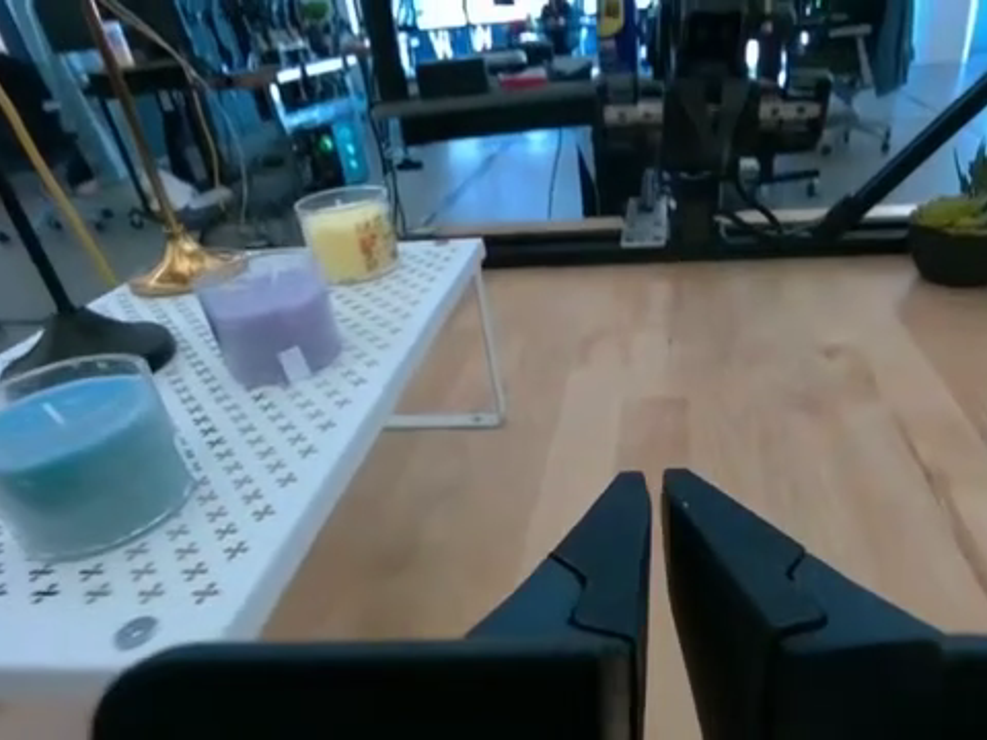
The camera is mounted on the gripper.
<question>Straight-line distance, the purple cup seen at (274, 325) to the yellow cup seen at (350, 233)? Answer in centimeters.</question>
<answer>About 11.4 centimeters.</answer>
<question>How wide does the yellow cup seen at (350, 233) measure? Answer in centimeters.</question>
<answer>About 4.8 centimeters.</answer>
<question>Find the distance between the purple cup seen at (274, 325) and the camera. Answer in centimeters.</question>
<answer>About 27.1 centimeters.</answer>
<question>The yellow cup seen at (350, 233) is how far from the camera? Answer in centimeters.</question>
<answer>About 36.8 centimeters.</answer>
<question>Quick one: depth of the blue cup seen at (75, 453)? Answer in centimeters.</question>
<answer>About 18.3 centimeters.</answer>
